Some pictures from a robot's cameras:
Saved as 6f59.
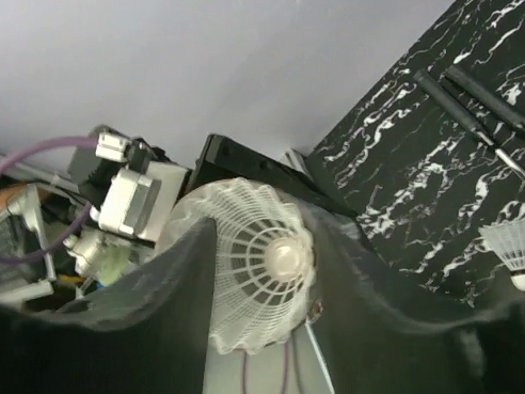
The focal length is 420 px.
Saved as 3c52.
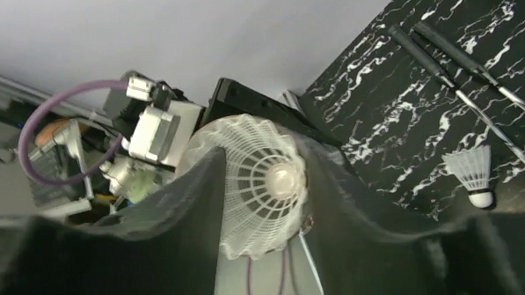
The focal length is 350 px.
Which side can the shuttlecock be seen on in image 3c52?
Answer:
right
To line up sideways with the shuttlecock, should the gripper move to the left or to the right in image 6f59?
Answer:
right
